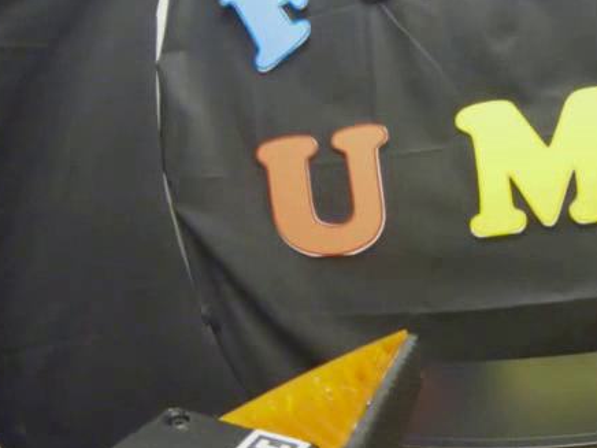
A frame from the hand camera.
Q: Next: depth of the spot at column 230, row 278 minus depth of the spot at column 549, row 14. Roughly is fine.
A: 38 cm.
Q: Depth to the spot at column 271, row 59, please. Roughly is fine.
A: 101 cm.
Q: I want to know how far the spot at column 173, row 14 is from the camera. Roughly is fine.
A: 113 cm.
Q: What distance separates the spot at column 238, row 32 from the camera? Roughly is fine.
A: 106 cm.
Q: Who's closer to the camera, the spot at column 460, row 377 or the spot at column 434, row 108?
A: The spot at column 460, row 377.
Q: how far the spot at column 230, row 278 from the spot at column 173, row 14
Roughly is fine.
A: 83 cm.
Q: What's the 3D distance the spot at column 271, row 59 to the spot at column 238, row 32? Roughly is fine.
A: 16 cm.
Q: Can you measure the spot at column 549, row 14 to the spot at column 460, row 377? Roughly is fine.
A: 81 cm.
